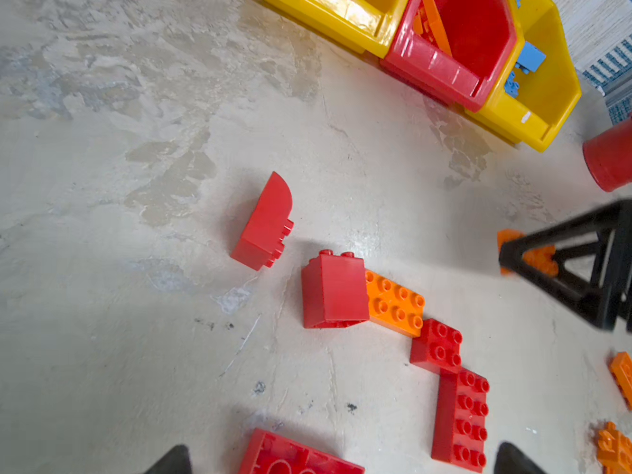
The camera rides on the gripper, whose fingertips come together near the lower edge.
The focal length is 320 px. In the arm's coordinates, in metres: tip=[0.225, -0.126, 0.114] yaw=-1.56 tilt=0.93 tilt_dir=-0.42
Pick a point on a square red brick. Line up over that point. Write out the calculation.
Square red brick: at (437, 345)
Where the gripper would land: (258, 434)
Offset right in the picture ≈ 0.126 m
Offset up in the picture ≈ 0.049 m
Picture right, in the arm's axes = (cos(yaw), sin(yaw)) = (cos(-1.56), sin(-1.56)) = (0.011, -1.000)
Picture up, in the arm's axes = (-sin(yaw), cos(yaw)) = (1.000, 0.011)
Move = offset right × picture right + offset up × picture up = 0.126 × (0.011, -1.000) + 0.049 × (1.000, 0.011) = (0.050, -0.125) m
Goal = tip + move = (0.225, -0.126) + (0.050, -0.125) = (0.275, -0.251) m
Distance to move = √(0.050² + (-0.125)²) = 0.135 m
Lined up before the move (within 0.02 m)? 0.135 ≥ 0.02, so no
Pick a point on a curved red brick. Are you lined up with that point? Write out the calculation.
Curved red brick: at (264, 222)
Where the gripper would land: (258, 434)
Offset right in the picture ≈ -0.010 m
Offset up in the picture ≈ 0.104 m
Picture right, in the arm's axes = (cos(yaw), sin(yaw)) = (cos(-1.56), sin(-1.56)) = (0.011, -1.000)
Picture up, in the arm's axes = (-sin(yaw), cos(yaw)) = (1.000, 0.011)
Move = offset right × picture right + offset up × picture up = -0.010 × (0.011, -1.000) + 0.104 × (1.000, 0.011) = (0.104, 0.011) m
Goal = tip + move = (0.225, -0.126) + (0.104, 0.011) = (0.329, -0.115) m
Distance to move = √(0.104² + 0.011²) = 0.105 m
Lined up (within 0.02 m)? 0.105 ≥ 0.02, so no
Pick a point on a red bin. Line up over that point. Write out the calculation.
Red bin: at (437, 69)
Where the gripper would land: (258, 434)
Offset right in the picture ≈ 0.141 m
Offset up in the picture ≈ 0.290 m
Picture right, in the arm's axes = (cos(yaw), sin(yaw)) = (cos(-1.56), sin(-1.56)) = (0.011, -1.000)
Picture up, in the arm's axes = (-sin(yaw), cos(yaw)) = (1.000, 0.011)
Move = offset right × picture right + offset up × picture up = 0.141 × (0.011, -1.000) + 0.290 × (1.000, 0.011) = (0.292, -0.138) m
Goal = tip + move = (0.225, -0.126) + (0.292, -0.138) = (0.517, -0.264) m
Distance to move = √(0.292² + (-0.138)²) = 0.323 m
Lined up before the move (within 0.02 m)? 0.323 ≥ 0.02, so no
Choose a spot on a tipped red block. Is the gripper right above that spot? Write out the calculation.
Tipped red block: at (333, 291)
Where the gripper would land: (258, 434)
Offset right in the picture ≈ 0.035 m
Offset up in the picture ≈ 0.073 m
Picture right, in the arm's axes = (cos(yaw), sin(yaw)) = (cos(-1.56), sin(-1.56)) = (0.011, -1.000)
Picture up, in the arm's axes = (-sin(yaw), cos(yaw)) = (1.000, 0.011)
Move = offset right × picture right + offset up × picture up = 0.035 × (0.011, -1.000) + 0.073 × (1.000, 0.011) = (0.073, -0.034) m
Goal = tip + move = (0.225, -0.126) + (0.073, -0.034) = (0.298, -0.160) m
Distance to move = √(0.073² + (-0.034)²) = 0.081 m
Lined up (within 0.02 m)? 0.081 ≥ 0.02, so no
